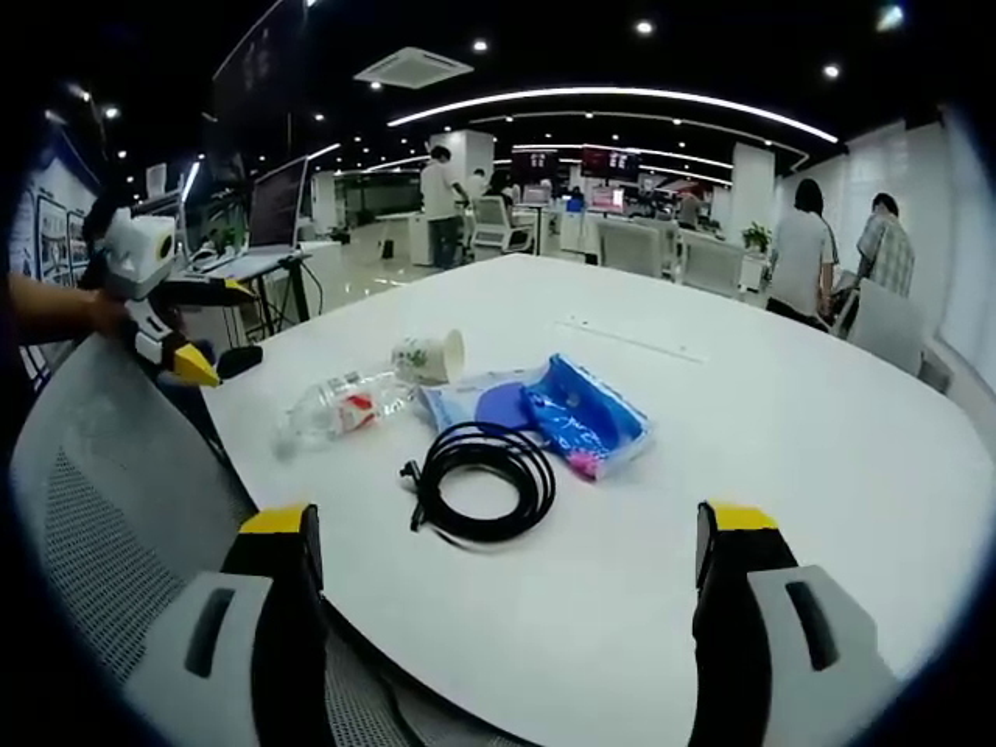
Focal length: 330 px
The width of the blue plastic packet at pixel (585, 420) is 8.6 cm.
